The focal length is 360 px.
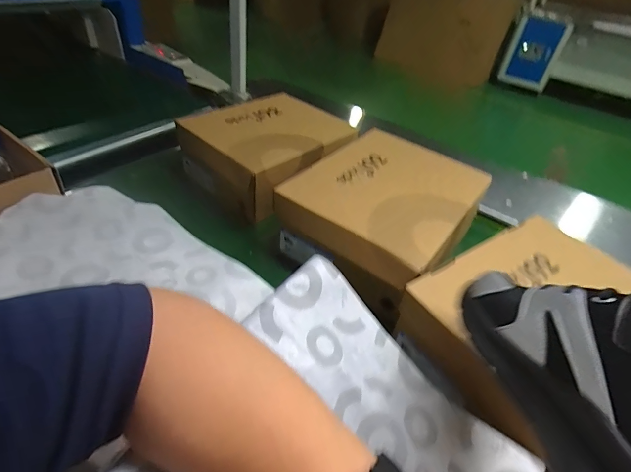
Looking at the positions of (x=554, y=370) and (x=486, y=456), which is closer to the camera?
(x=554, y=370)

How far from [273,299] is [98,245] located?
0.863 ft

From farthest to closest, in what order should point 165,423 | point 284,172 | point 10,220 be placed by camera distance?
point 284,172 → point 10,220 → point 165,423

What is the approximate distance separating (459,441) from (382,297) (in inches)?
8.41

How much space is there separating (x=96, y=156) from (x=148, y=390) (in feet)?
2.295

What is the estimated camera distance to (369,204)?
1.816ft

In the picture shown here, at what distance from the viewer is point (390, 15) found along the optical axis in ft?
8.054

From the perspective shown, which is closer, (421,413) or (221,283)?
(421,413)

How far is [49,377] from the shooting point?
161 mm

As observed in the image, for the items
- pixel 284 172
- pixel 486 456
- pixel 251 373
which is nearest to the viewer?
pixel 251 373

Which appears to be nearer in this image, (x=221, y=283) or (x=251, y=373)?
(x=251, y=373)

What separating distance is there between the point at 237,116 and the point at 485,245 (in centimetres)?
49.7

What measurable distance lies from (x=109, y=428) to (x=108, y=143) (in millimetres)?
732

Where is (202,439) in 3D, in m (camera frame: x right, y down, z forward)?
(-0.056, 0.100, 0.178)

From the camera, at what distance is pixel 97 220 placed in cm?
44.0

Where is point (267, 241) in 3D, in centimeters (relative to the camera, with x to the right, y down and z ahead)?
(-8.2, 1.0, 61.9)

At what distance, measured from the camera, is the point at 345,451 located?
0.646ft

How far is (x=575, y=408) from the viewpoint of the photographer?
0.191m

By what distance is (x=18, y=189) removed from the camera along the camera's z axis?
419 millimetres

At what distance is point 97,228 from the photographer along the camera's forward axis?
439 mm

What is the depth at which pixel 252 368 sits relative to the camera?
21.0 cm

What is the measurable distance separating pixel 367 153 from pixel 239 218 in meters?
0.256

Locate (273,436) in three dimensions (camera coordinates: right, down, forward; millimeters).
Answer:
(-22, 104, 188)
